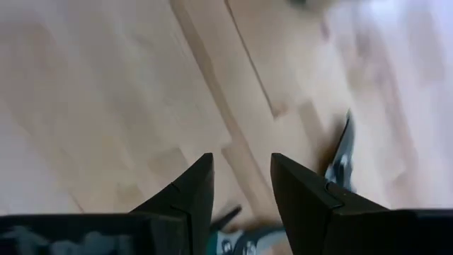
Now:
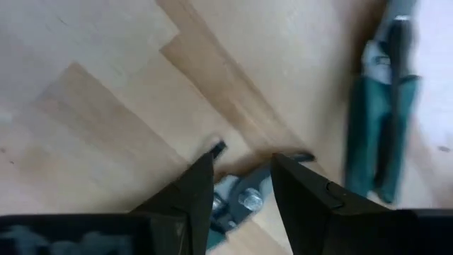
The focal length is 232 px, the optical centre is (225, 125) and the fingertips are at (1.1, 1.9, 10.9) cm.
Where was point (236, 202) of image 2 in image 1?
[239, 251]
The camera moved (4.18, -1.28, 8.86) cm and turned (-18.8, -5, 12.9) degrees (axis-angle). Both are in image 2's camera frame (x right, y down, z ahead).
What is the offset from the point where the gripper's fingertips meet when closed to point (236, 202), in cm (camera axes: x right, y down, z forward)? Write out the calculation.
Same point in image 1: (239, 251)
Lens distortion: small
With the camera's turn undone = (239, 251) rotated by (18.8, 5, -12.9) degrees = (274, 159)
Shift in y = 159 − 202 = -43 px
Pixels from centre = 159 − 125 = 34 px
Depth = (focal length × move down − pixels from centre × move ahead) / shift = (232 × (-1.28) − 34 × 8.86) / (-43) = (-296.96 − 301.24) / (-43) = -598.2 / (-43) = 13.9 cm
Right of the camera = (x − centre x) × depth / focal length = (236 − 225) × 13.9 / 232 = 0.7 cm
Down from the camera = (y − centre y) × depth / focal length = (202 − 125) × 13.9 / 232 = 4.6 cm
From the fingertips = (right, down, depth) − fingertips = (0.7, 4.6, 13.9) − (1.1, 1.9, 10.9) = (-0.4, 2.7, 3.0) cm
Between the fingers? no
